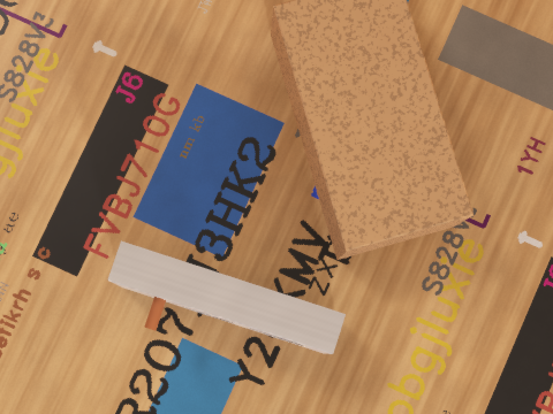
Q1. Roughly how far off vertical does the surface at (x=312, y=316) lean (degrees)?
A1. 90

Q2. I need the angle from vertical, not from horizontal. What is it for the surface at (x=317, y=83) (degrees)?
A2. 90

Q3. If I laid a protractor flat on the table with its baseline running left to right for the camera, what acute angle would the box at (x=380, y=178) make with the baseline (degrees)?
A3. 74

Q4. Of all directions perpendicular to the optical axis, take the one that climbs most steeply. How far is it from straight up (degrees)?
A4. 83

